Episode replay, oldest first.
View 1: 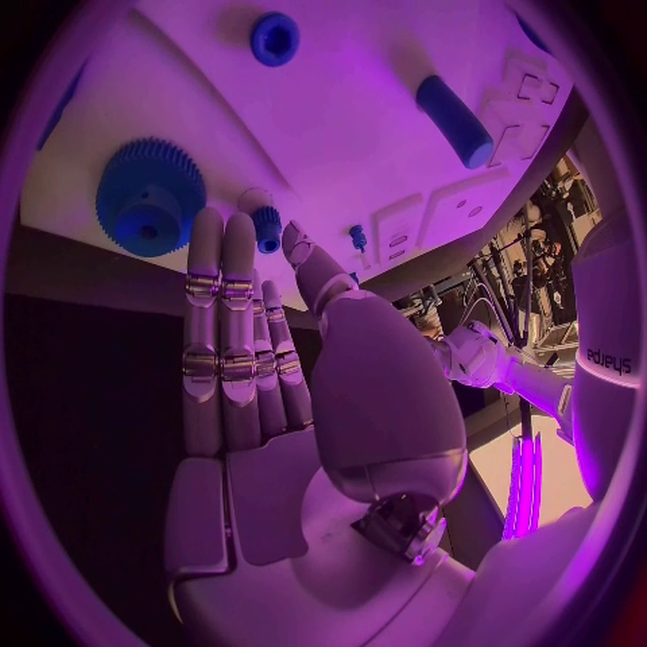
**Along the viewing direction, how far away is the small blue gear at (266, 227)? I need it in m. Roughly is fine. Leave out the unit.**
0.10

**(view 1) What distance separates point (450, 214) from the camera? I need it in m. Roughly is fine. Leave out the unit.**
0.17

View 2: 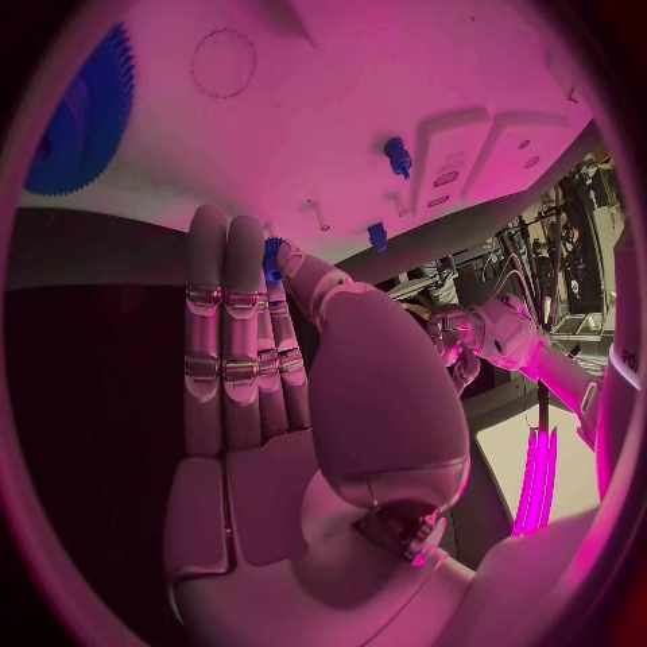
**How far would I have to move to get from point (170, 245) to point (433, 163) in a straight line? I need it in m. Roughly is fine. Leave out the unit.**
0.21

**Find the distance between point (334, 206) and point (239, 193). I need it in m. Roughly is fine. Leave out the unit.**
0.08

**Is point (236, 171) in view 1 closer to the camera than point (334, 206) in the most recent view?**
yes

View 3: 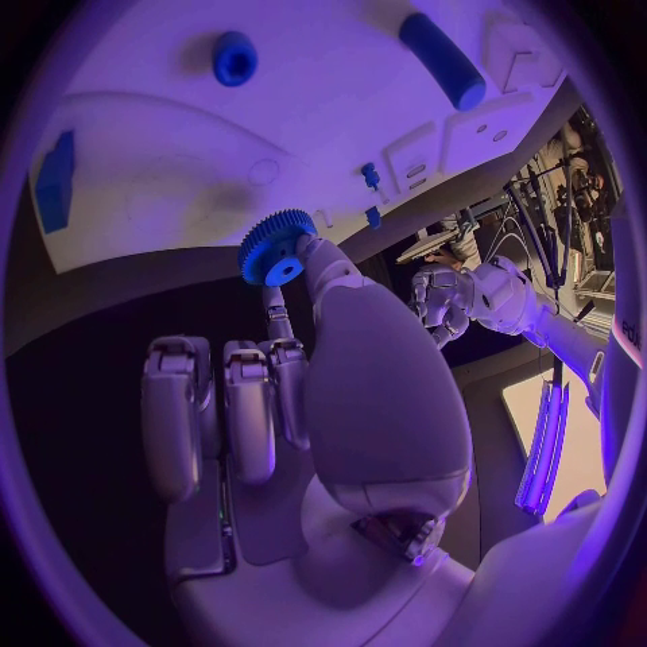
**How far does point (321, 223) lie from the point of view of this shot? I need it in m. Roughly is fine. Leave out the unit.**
0.23

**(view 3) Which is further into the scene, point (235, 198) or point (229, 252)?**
point (229, 252)

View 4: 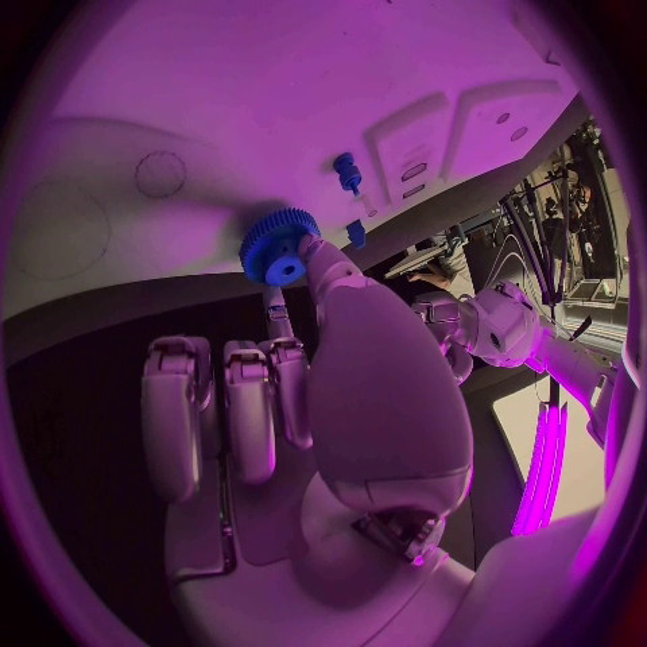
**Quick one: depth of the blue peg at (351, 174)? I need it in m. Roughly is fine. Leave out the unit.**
0.09

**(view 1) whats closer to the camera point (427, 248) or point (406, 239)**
point (406, 239)

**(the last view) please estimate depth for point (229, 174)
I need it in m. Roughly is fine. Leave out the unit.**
0.07

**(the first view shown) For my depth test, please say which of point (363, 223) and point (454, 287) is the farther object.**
point (454, 287)

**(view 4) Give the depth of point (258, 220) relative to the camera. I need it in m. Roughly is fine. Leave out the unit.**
0.12

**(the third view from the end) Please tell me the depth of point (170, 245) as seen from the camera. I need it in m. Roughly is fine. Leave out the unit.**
0.11

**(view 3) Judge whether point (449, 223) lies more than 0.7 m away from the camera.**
yes

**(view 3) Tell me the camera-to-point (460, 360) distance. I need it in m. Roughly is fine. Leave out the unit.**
2.19

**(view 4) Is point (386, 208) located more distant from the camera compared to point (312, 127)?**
yes

